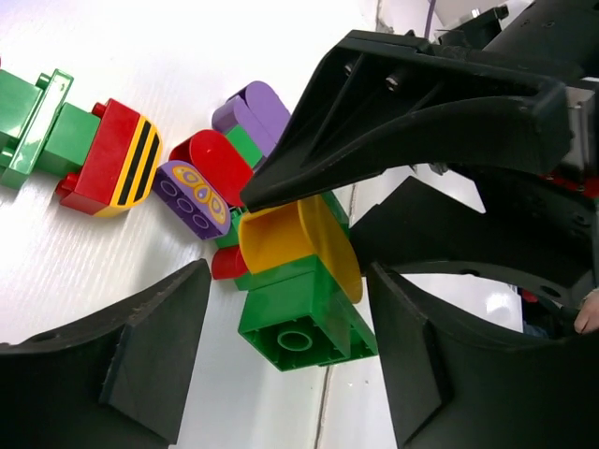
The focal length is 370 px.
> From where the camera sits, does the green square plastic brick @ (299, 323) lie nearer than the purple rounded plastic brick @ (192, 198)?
Yes
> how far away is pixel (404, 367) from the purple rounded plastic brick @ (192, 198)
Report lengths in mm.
It's about 187 millimeters.
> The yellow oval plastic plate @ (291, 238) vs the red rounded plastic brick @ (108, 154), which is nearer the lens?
Looks like the yellow oval plastic plate.
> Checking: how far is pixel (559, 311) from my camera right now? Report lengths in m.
About 0.954 meters from the camera.
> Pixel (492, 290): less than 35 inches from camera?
Yes
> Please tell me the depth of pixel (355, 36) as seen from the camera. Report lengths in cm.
Pixel (355, 36) sits about 14.8 centimeters away.
